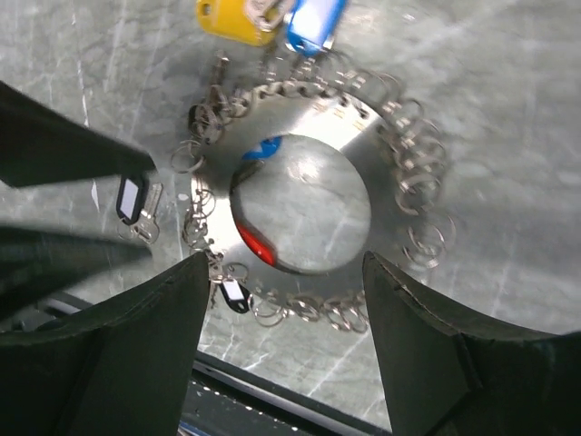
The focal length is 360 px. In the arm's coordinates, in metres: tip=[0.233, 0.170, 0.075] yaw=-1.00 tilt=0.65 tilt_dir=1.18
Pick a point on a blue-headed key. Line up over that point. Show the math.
Blue-headed key: at (268, 148)
Going straight down, the gripper lands at: (335, 212)
Offset right in the image ≈ -0.041 m
Offset up in the image ≈ 0.034 m
Image right, in the arm's axes = (cos(yaw), sin(yaw)) = (cos(-1.00), sin(-1.00)) = (0.540, -0.841)
Image up, in the arm's axes = (-sin(yaw), cos(yaw)) = (0.841, 0.540)
Move = offset right × image right + offset up × image up = -0.041 × (0.540, -0.841) + 0.034 × (0.841, 0.540) = (0.006, 0.053) m
Target = tip + move = (0.233, 0.170) + (0.006, 0.053) = (0.239, 0.223) m
Distance to move = √(0.006² + 0.053²) = 0.053 m
Lined up already (within 0.02 m)? 0.053 ≥ 0.02, so no
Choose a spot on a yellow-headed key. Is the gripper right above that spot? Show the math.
Yellow-headed key: at (231, 18)
Going straight down, the gripper lands at: (335, 212)
Offset right in the image ≈ -0.059 m
Offset up in the image ≈ 0.102 m
Image right, in the arm's axes = (cos(yaw), sin(yaw)) = (cos(-1.00), sin(-1.00)) = (0.540, -0.841)
Image up, in the arm's axes = (-sin(yaw), cos(yaw)) = (0.841, 0.540)
Move = offset right × image right + offset up × image up = -0.059 × (0.540, -0.841) + 0.102 × (0.841, 0.540) = (0.054, 0.105) m
Target = tip + move = (0.233, 0.170) + (0.054, 0.105) = (0.287, 0.275) m
Distance to move = √(0.054² + 0.105²) = 0.118 m
Lined up (within 0.02 m)? 0.118 ≥ 0.02, so no
